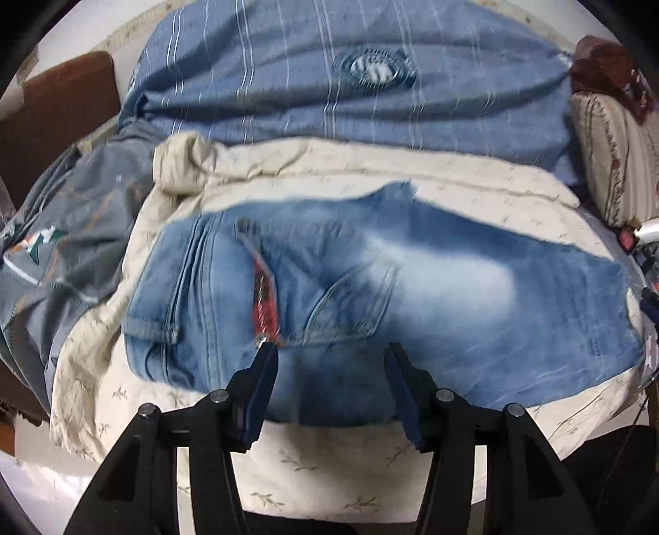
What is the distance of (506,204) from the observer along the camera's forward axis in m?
0.291

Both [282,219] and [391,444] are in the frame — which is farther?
[282,219]

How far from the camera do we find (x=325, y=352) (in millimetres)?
153

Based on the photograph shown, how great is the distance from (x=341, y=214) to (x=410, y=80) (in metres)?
0.369

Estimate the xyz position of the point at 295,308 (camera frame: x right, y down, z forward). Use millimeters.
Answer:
(-21, 17, 162)

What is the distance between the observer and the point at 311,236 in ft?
0.658

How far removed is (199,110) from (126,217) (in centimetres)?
26.5

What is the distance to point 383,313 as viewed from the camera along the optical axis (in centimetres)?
17.2

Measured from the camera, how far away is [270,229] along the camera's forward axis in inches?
7.86

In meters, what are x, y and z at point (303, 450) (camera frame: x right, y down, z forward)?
(-0.016, 0.109, 0.137)

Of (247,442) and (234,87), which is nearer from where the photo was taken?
(247,442)

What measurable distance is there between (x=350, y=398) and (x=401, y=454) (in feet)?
0.185

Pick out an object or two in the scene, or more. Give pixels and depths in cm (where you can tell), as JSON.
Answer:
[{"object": "blue striped blanket", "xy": [330, 82], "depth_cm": 33.8}, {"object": "grey patterned quilt", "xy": [62, 255]}, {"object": "cream sheet", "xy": [313, 457], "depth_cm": 13.5}]

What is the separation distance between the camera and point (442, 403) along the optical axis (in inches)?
2.69

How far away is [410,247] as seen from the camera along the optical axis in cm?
21.2

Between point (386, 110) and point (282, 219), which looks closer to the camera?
point (282, 219)

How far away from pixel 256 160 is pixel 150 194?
18.4cm

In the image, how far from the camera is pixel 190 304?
0.165 metres
